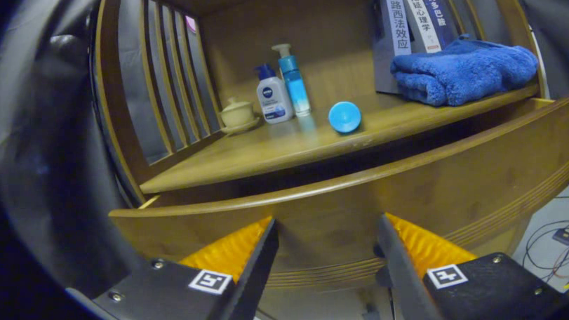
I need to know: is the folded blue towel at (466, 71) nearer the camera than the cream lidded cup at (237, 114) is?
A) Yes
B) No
A
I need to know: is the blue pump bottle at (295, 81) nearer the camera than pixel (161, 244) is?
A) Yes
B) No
B
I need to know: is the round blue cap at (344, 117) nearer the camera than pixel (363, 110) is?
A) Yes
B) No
A
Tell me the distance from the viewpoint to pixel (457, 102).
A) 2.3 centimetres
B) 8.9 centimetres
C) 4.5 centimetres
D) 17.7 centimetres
D
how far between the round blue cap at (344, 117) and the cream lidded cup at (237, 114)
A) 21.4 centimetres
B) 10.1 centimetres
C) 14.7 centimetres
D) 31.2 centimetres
D
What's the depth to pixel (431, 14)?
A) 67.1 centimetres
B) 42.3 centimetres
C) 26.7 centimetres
C
